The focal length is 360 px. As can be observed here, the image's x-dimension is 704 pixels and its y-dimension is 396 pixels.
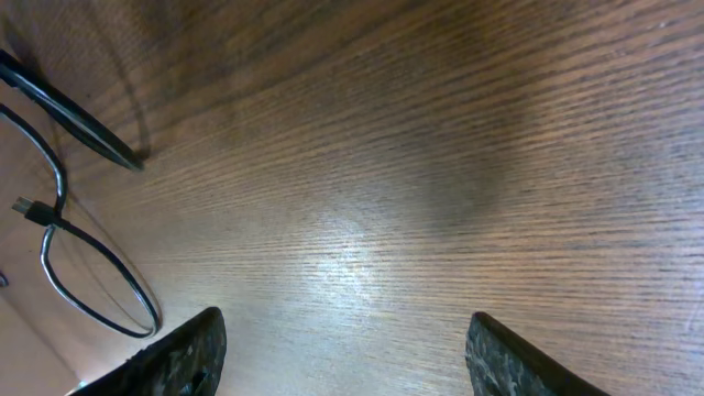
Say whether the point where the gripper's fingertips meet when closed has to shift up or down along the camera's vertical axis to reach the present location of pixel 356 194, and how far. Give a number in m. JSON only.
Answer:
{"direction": "up", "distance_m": 0.036}

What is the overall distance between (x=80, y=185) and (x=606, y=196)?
30.9cm

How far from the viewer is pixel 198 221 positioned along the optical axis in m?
0.196

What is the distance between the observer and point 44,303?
0.571 m

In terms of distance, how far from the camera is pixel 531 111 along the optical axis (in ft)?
0.289

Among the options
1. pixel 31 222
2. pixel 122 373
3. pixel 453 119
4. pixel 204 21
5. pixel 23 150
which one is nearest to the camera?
pixel 122 373

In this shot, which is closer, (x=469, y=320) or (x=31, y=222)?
(x=469, y=320)

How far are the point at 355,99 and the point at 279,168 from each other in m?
0.048

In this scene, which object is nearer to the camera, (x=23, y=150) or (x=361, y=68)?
(x=361, y=68)

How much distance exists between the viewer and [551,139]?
8.9 centimetres

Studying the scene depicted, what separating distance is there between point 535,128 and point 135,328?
42.0 centimetres

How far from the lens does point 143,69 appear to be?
157mm

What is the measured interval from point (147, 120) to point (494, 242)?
0.165 m

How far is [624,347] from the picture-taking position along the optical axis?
0.106 m

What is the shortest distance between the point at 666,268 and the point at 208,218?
0.607 ft

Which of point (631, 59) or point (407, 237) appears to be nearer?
point (631, 59)

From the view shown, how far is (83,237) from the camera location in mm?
293

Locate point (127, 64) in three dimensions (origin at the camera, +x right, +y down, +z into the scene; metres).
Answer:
(-0.101, -0.060, 0.161)

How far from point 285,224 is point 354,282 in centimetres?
3.9

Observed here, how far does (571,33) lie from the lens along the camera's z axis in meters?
0.077

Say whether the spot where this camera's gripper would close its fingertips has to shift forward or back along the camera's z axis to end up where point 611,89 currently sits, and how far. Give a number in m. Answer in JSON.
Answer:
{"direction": "back", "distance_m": 0.017}

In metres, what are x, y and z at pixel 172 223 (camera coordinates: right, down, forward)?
(-0.106, 0.016, 0.213)

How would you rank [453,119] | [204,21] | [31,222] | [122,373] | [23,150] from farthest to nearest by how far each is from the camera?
[31,222] > [23,150] > [204,21] > [453,119] > [122,373]

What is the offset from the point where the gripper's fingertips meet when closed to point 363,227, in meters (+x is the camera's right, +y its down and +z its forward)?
(0.006, -0.024, 0.041)

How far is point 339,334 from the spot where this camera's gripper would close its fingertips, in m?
0.093

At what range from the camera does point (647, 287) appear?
94 millimetres

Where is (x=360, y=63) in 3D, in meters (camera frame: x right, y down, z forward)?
(0.003, -0.039, 0.105)
